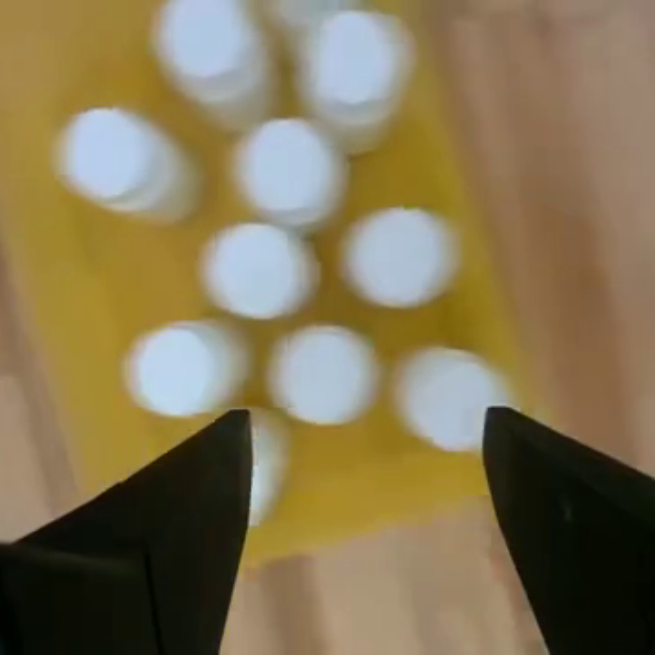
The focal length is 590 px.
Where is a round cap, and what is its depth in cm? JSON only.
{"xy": [322, 373], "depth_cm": 22.6}
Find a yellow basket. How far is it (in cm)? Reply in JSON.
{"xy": [55, 57], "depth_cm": 30.1}
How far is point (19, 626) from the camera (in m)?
0.040
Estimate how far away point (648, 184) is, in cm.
28.5
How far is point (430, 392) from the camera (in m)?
0.223
